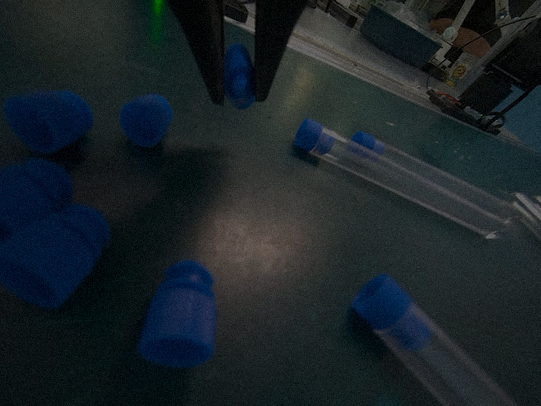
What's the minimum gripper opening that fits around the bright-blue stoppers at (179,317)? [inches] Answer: 0.6
